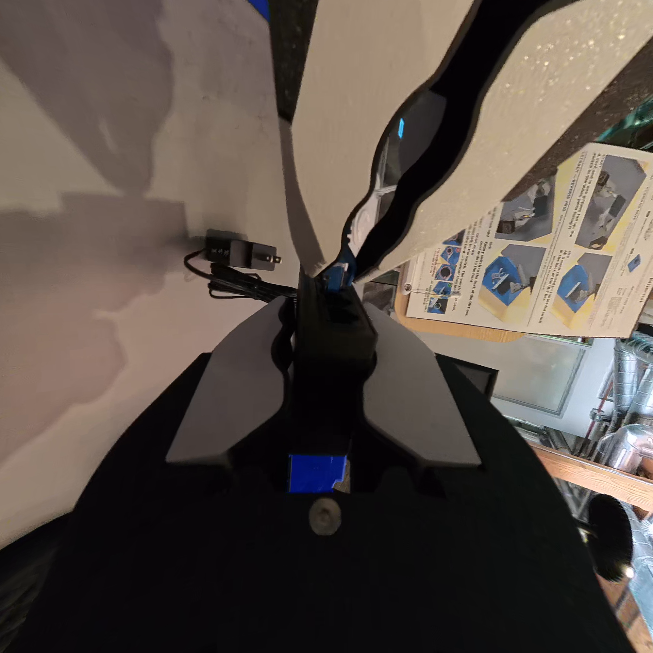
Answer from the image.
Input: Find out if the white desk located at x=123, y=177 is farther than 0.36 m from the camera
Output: Nope
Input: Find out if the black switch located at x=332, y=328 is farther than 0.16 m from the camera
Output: Nope
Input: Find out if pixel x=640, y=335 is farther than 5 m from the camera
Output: Nope
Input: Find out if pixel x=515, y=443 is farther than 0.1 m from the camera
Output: Nope
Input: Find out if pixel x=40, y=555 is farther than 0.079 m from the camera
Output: Yep
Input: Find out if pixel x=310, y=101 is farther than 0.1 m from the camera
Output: Nope
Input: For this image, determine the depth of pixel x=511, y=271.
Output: 0.445 m from the camera.
